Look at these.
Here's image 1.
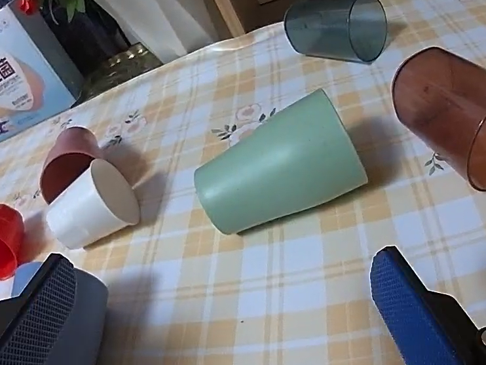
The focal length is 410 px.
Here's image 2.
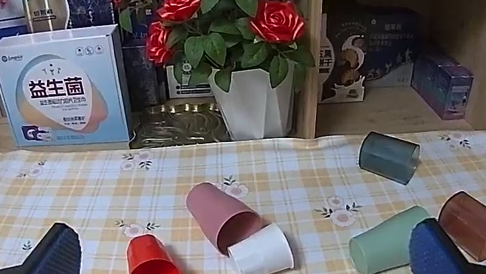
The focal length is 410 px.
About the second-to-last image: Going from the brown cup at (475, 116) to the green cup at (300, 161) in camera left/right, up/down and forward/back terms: 0.095 metres left, 0.026 metres down and 0.052 metres forward.
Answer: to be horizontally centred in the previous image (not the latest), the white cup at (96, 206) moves right.
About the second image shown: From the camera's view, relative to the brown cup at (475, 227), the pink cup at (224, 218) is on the left.
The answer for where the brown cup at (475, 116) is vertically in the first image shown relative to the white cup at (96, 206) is up.
